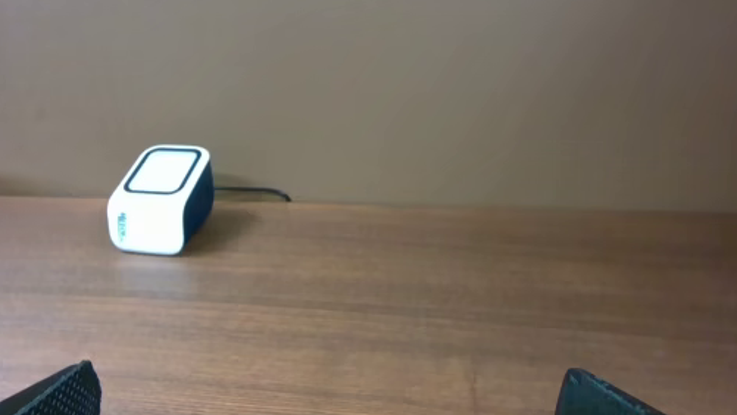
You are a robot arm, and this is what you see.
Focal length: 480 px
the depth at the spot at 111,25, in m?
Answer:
~0.549 m.
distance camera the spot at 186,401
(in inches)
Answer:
~12.6 in.
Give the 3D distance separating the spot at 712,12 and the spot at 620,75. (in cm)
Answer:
~9.9 cm.
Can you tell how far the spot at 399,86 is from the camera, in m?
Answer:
~0.570 m.
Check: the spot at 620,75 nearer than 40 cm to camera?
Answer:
No.
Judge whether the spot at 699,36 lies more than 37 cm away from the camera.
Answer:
Yes.
